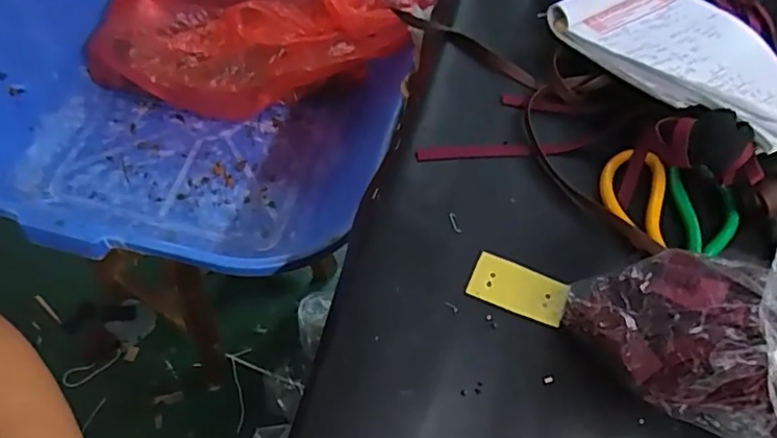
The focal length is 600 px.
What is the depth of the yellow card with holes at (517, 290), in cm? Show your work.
Endpoints: (472, 272), (564, 309)
True size ≈ 7.0 cm
Size in the image = √((564 − 472)² + (309 − 272)²) = 99 px
Depth = focal length × true size / size in the image = 600 × 7.0 / 99 = 42.4 cm
